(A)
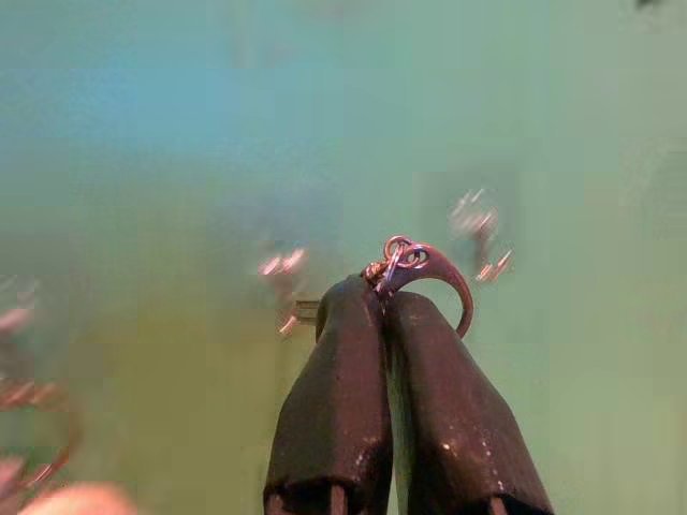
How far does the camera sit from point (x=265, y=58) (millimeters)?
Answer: approximately 148 millimetres
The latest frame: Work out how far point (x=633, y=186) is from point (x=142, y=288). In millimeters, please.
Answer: approximately 233 millimetres
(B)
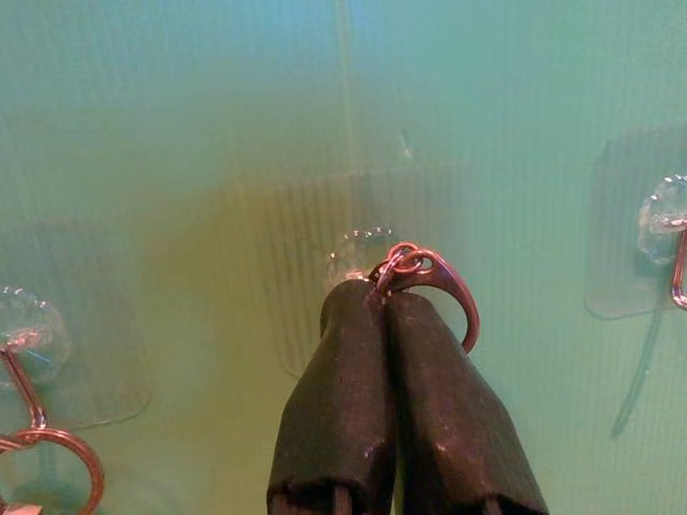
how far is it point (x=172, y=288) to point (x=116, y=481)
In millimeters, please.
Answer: approximately 59 millimetres
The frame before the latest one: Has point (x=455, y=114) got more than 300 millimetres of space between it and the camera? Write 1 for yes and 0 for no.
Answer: 0
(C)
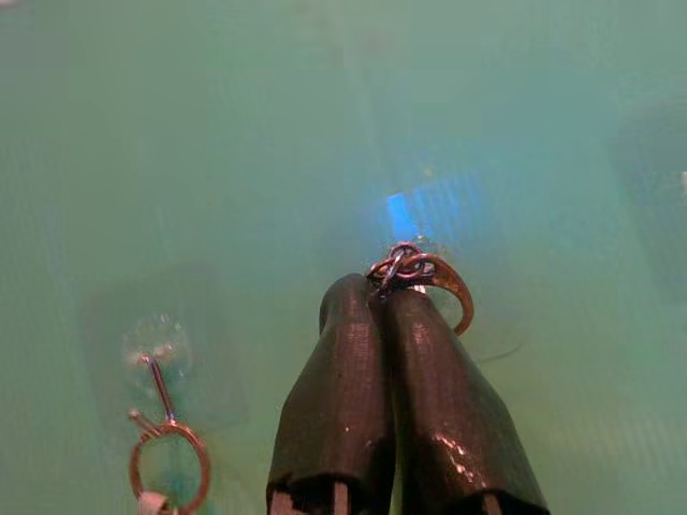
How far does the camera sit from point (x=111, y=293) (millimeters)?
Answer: approximately 154 millimetres
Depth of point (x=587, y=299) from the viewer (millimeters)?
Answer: approximately 137 millimetres
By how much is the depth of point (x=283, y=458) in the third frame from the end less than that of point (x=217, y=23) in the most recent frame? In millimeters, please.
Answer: 89 millimetres
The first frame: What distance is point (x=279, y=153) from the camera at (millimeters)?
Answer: approximately 155 millimetres
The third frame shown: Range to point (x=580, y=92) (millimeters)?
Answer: approximately 136 millimetres
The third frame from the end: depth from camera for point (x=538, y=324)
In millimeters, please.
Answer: approximately 209 millimetres
